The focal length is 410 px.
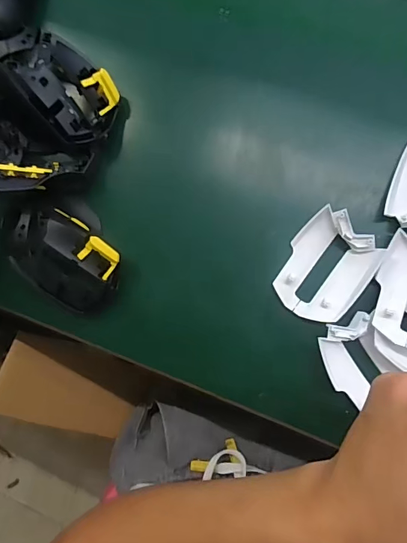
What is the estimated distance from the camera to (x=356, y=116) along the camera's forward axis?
33.3cm

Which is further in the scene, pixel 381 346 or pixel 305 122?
pixel 305 122

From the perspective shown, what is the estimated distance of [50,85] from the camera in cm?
30.0

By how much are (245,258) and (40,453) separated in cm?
93.7

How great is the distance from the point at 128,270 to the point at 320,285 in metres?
0.153

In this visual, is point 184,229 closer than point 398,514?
No

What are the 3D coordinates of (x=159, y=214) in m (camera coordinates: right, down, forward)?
(-0.038, -0.049, 0.345)

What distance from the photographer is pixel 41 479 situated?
1.032 m

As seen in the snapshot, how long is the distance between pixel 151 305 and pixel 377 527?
213mm

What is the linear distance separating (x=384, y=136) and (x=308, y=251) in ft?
0.366

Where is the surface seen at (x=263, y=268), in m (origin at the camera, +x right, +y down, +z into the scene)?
(0.047, -0.003, 0.325)

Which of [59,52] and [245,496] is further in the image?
[59,52]

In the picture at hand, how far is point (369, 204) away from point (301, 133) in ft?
0.261

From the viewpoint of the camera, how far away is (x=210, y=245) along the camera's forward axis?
338 mm

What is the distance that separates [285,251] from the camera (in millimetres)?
320

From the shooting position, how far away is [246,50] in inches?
13.76

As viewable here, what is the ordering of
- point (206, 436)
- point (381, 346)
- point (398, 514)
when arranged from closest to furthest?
1. point (398, 514)
2. point (381, 346)
3. point (206, 436)

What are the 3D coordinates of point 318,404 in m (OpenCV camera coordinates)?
(0.082, 0.095, 0.298)

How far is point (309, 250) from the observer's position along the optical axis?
317 mm

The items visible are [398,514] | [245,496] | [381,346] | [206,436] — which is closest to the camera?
[398,514]

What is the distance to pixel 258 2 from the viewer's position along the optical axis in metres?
0.349

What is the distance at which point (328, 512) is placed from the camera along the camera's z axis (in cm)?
20.4
